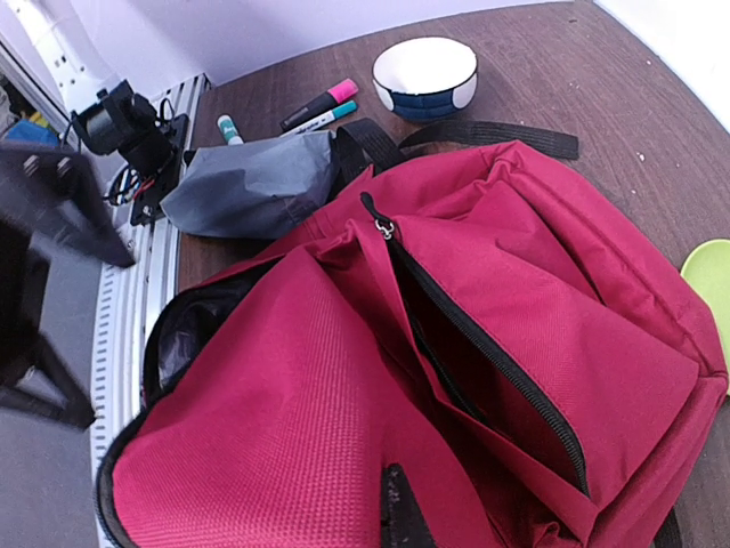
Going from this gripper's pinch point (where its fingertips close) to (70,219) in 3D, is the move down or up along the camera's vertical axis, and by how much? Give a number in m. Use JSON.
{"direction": "up", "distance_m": 0.074}

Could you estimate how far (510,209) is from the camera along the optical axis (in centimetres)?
28.3

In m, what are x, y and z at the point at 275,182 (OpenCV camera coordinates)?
(-0.085, -0.079, 0.332)

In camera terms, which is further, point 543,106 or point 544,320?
point 543,106

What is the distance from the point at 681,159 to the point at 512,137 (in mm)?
210

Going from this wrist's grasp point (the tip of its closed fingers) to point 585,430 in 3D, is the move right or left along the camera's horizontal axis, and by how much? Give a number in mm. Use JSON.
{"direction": "right", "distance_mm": 111}

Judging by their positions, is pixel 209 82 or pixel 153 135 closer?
pixel 153 135

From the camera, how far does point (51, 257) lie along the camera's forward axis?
1.517ft

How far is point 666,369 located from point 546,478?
0.371ft

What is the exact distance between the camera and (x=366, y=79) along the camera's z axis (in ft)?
1.543

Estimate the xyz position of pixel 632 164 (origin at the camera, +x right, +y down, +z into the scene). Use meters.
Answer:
(0.279, -0.113, 0.337)

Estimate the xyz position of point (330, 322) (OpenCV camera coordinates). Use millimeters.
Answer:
(-15, 19, 143)

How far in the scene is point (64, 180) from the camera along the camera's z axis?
5.27 inches

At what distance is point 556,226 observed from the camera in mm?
279

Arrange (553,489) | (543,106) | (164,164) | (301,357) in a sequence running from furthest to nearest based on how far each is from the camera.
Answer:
(164,164) > (543,106) > (553,489) > (301,357)

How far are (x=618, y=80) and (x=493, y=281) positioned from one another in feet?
1.357

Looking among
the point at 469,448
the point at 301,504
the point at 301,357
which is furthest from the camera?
the point at 469,448

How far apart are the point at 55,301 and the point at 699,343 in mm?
714

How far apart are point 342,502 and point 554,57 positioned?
558 millimetres

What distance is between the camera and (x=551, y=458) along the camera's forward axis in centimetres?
17.4

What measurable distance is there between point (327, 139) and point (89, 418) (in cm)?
31.4

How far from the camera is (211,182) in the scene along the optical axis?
343 millimetres

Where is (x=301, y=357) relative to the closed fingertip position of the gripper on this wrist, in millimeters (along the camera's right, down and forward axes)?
(-24, -27, 29)

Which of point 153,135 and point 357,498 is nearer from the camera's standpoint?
point 357,498

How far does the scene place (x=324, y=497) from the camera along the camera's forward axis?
73mm

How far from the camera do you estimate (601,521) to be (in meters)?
0.183

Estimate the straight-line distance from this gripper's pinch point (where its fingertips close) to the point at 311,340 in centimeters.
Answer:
5.3
